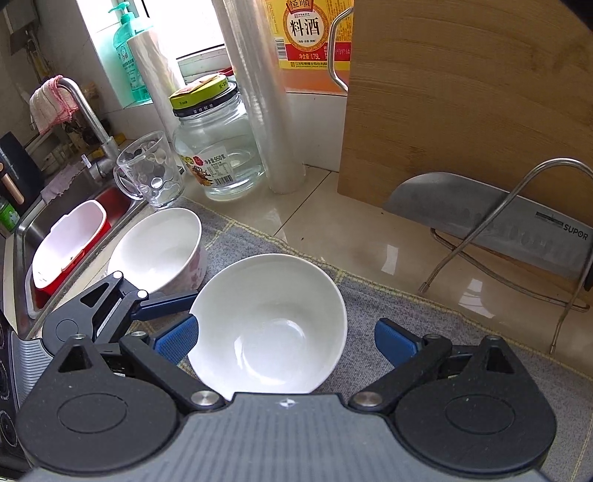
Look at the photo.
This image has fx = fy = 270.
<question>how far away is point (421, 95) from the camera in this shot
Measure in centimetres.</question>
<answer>14.9 cm</answer>
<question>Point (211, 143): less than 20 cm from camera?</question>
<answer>No</answer>
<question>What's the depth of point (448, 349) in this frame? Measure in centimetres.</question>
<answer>7.6 cm</answer>
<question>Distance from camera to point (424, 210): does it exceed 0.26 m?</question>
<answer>No</answer>
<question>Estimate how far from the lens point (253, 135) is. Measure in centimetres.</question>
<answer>30.4 cm</answer>
